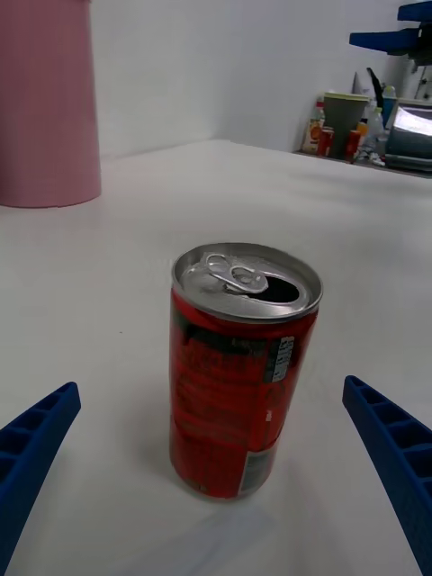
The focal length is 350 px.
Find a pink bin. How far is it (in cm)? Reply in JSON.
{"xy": [46, 100], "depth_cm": 38.9}
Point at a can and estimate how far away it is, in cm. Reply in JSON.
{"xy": [238, 378], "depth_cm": 11.6}
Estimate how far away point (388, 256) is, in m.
0.39
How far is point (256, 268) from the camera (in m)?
0.13
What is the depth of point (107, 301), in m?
0.28
